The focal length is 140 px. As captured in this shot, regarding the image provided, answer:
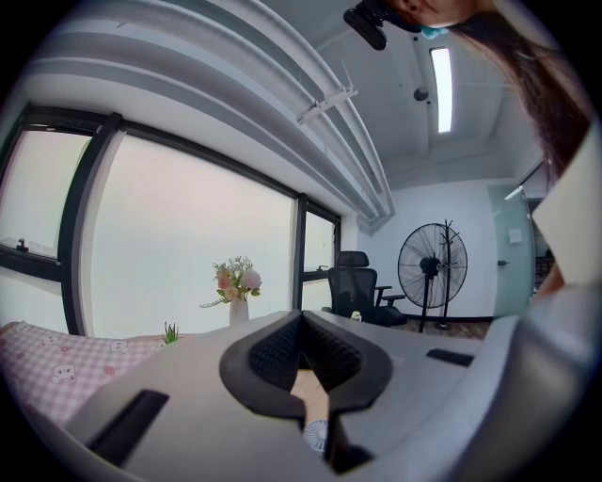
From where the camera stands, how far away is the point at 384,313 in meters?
1.110

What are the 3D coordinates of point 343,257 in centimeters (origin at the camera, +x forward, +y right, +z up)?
(147.6, 45.8, -18.0)

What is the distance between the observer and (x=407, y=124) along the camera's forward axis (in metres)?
1.666

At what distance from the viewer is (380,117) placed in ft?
5.531

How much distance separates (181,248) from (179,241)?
0.043 metres

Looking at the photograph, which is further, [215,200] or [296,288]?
[296,288]

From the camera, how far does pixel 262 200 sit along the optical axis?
1229 mm

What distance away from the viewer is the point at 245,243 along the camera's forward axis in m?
1.078

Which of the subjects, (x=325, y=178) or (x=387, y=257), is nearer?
(x=325, y=178)

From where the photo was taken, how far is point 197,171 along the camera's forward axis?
0.802 m

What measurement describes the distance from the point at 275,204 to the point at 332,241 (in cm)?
110.5

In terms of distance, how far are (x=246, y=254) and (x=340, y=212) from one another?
1.494 meters

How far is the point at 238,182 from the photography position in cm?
104.9

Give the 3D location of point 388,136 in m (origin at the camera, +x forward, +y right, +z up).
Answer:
(2.027, 1.628, 1.943)

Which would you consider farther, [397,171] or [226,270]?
[397,171]

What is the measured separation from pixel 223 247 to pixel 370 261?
2652 millimetres

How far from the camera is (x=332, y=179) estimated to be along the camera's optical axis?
59.76 inches

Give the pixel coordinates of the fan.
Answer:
(315,434)
